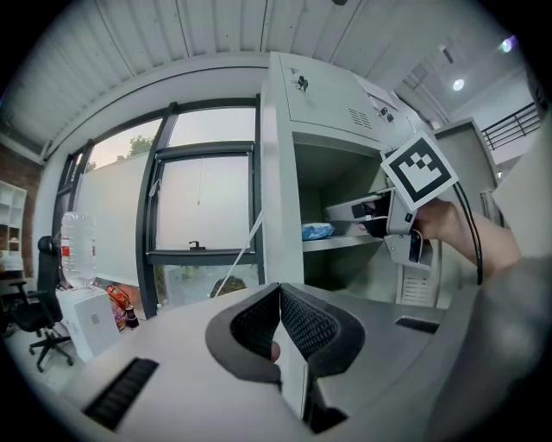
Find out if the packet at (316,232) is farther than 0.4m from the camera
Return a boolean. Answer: false
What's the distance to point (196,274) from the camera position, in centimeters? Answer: That's 85.0cm.
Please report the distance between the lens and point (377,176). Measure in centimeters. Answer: Depth: 29.8cm.
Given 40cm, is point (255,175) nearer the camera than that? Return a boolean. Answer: false
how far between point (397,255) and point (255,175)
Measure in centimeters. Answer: Around 90.9cm.
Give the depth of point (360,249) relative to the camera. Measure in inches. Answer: Its depth is about 14.9in.
